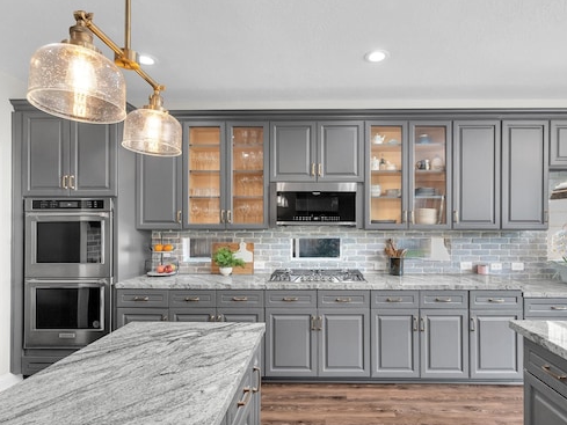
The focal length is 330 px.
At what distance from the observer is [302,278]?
307cm

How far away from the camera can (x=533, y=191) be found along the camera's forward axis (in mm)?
2971

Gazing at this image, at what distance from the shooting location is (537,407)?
1415 mm

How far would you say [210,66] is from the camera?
2.70 meters

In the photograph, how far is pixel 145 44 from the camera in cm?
240

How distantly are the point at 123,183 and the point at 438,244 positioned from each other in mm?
3123

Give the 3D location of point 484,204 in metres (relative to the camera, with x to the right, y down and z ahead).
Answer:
(1.91, -0.08, 3.03)

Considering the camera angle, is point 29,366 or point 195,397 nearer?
point 195,397

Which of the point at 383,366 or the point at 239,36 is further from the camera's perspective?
the point at 383,366

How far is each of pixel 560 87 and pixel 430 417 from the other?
3020mm

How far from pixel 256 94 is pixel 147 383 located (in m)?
2.72

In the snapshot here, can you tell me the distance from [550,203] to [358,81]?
236cm

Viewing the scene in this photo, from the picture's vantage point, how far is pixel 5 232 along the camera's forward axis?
3.00 metres

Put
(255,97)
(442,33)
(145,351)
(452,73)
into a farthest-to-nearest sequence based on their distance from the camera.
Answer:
(255,97), (452,73), (442,33), (145,351)

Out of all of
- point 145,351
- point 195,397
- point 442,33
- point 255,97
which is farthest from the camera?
point 255,97

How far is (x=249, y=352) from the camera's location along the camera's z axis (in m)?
1.36

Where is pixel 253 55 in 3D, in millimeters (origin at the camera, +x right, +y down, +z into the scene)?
(-210, -1150, 2497)

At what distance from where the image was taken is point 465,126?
306 centimetres

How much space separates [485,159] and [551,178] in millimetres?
887

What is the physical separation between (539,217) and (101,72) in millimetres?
3553

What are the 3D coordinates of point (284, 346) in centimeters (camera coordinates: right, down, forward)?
(2, 118, 288)

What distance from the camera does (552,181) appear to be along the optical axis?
3.23 m
